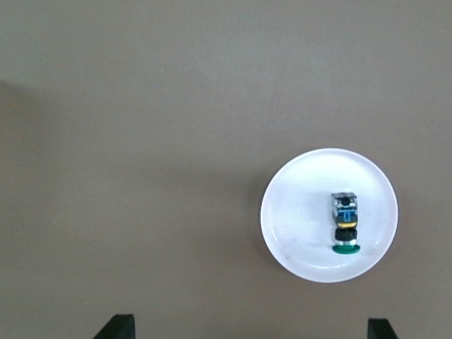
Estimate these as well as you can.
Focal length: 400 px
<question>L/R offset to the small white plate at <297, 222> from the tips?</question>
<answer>0.037 meters to the right</answer>
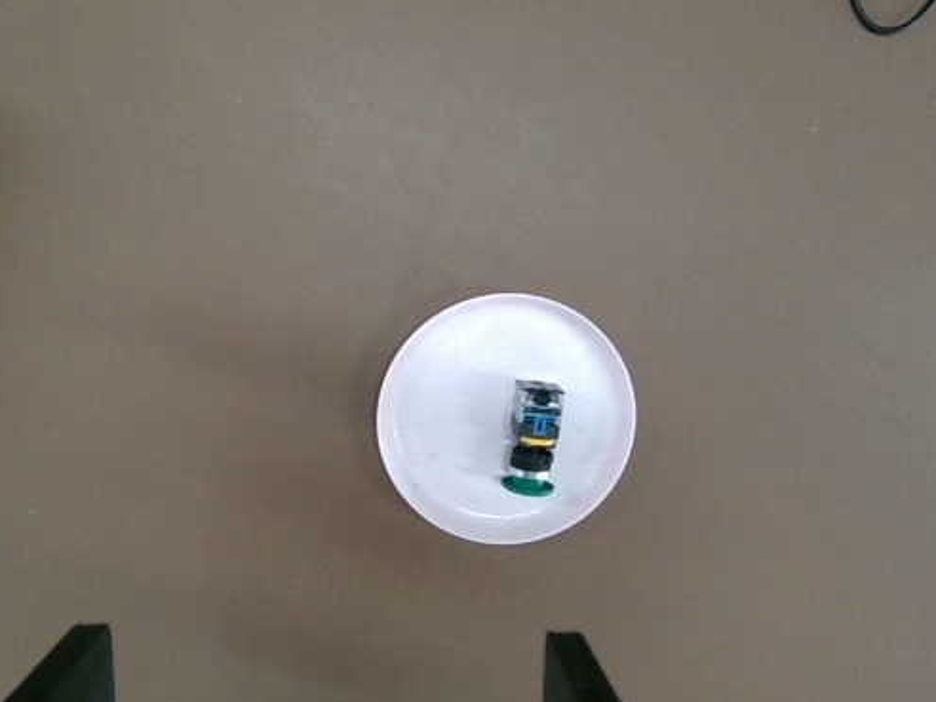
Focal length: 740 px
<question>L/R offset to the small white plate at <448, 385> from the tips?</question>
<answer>0.062 meters to the right</answer>
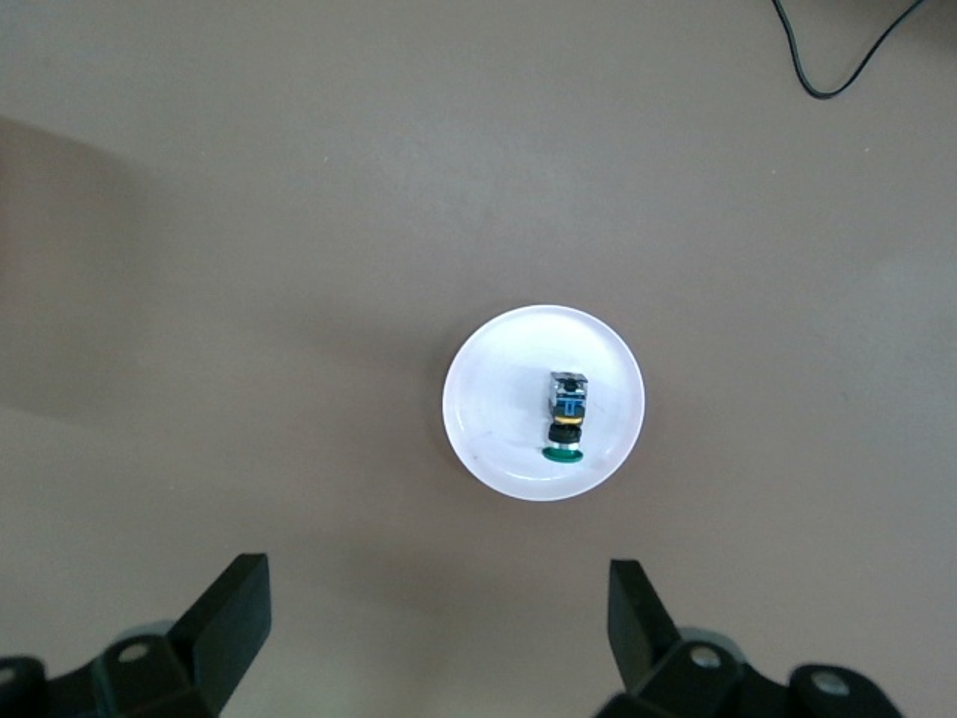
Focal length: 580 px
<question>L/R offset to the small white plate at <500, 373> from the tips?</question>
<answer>0.031 meters to the right</answer>
